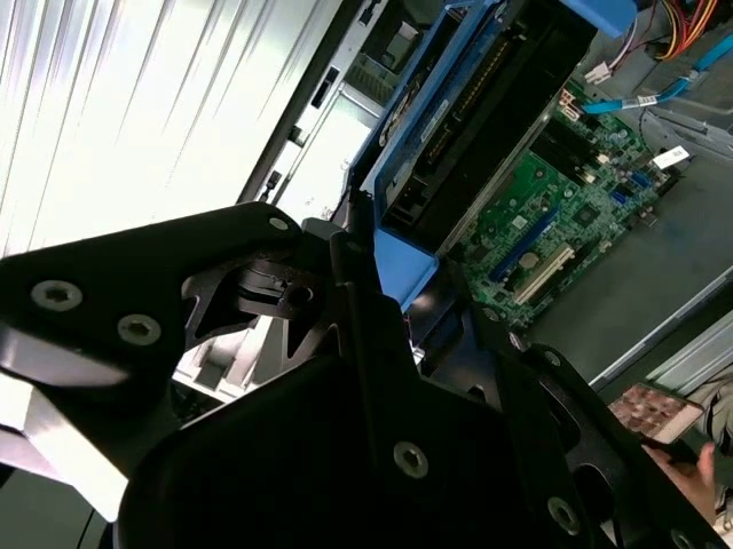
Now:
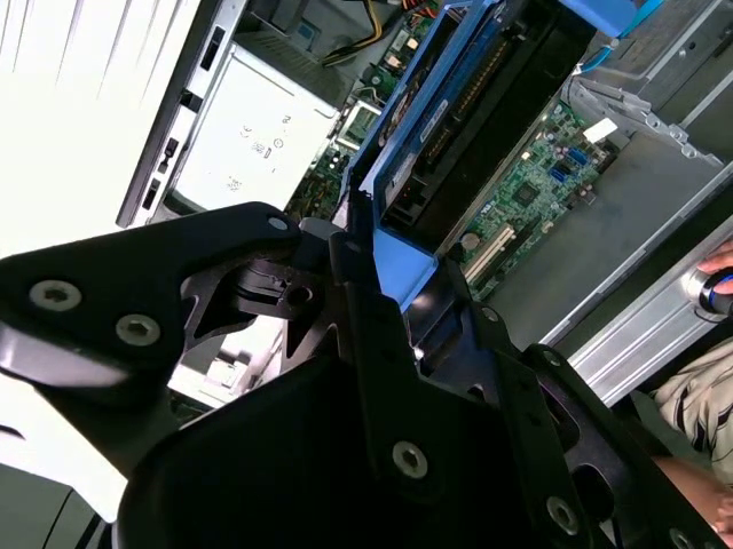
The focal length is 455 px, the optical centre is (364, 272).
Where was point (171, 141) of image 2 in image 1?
[274, 173]
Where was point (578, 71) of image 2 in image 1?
[654, 101]
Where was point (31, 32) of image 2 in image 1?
[108, 58]
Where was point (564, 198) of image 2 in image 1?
[623, 219]
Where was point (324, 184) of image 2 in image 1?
hidden
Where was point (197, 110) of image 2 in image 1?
[303, 144]
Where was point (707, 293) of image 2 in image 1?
out of view
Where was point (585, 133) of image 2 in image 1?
[656, 159]
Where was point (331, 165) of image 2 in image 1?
hidden
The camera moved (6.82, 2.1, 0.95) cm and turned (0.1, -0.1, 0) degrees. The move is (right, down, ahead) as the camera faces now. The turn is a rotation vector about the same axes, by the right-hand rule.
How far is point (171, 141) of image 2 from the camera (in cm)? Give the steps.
In image 1: (274, 173)
Lens distortion: small
Without the rotation = (274, 173) rotated by (-0.1, 0.1, 0) degrees = (275, 174)
Shift in x = 275 − 171 = 104 px
Pixels from centre = 275 − 364 = -89 px
Depth = (focal length × move right − pixels from centre × move ahead) / shift = (455 × 6.82 − (-89) × 0.95) / 104 = (3103.1 − (-84.55)) / 104 = 3187.65 / 104 = 30.7 cm
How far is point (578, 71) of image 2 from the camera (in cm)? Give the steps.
In image 1: (654, 101)
Lens distortion: small
Without the rotation = (654, 101) rotated by (-0.1, 0.1, 0) degrees = (655, 102)
Shift in x = 655 − 578 = 77 px
Pixels from centre = 655 − 364 = 291 px
Depth = (focal length × move right − pixels from centre × move ahead) / shift = (455 × 6.82 − 291 × 0.95) / 77 = (3103.1 − 276.45) / 77 = 2826.65 / 77 = 36.7 cm
